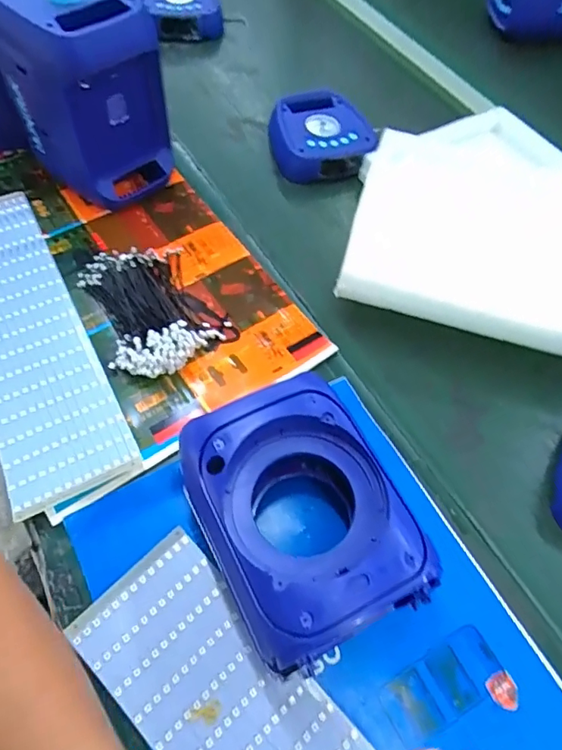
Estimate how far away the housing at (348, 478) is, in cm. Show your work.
Opposite edges: (239, 398), (356, 632)
Real size: about 24.6 cm
Size in pixels = sqrt((356 - 239)^2 + (632 - 398)^2) = 262 px
Focal length: about 510 px
Distance = focal length * real size / size in pixels = 510 * 24.6 / 262 = 47.9 cm
